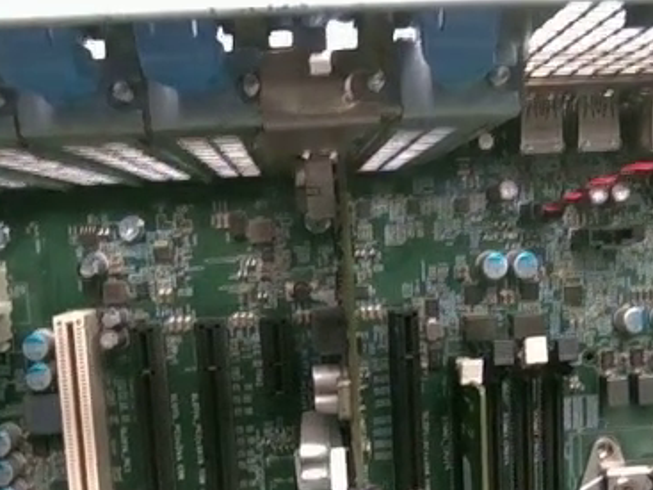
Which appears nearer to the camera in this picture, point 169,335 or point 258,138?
point 258,138

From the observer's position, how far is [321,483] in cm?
15.9

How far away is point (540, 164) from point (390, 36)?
12.6cm

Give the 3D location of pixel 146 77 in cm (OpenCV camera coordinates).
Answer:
(-2.9, -2.6, 11.4)

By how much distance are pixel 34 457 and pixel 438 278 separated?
5.64 inches

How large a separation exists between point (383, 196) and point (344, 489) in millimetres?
100

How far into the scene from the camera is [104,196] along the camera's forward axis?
22.4cm

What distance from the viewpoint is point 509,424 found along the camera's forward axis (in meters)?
0.226

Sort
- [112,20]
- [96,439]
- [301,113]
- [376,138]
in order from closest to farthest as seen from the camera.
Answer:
[112,20], [301,113], [376,138], [96,439]

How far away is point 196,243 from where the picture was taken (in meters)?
0.225

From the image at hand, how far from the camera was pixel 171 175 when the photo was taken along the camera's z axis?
20.1 centimetres

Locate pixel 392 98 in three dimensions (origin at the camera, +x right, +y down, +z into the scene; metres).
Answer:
(0.011, -0.024, 0.117)

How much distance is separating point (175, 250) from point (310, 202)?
78 millimetres

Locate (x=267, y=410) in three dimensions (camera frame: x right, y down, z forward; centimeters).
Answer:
(-1.9, 5.4, 22.6)

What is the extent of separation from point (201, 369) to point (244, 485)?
4.2cm

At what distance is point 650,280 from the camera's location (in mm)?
230

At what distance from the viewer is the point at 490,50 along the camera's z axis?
107 mm

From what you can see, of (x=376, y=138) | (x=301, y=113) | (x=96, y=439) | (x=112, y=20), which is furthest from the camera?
(x=96, y=439)

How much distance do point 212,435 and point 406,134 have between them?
132 millimetres

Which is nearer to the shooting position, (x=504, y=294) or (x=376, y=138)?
(x=376, y=138)

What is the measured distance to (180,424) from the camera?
0.225 metres

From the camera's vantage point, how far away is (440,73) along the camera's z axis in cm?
11.0

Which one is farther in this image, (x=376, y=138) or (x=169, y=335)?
(x=169, y=335)
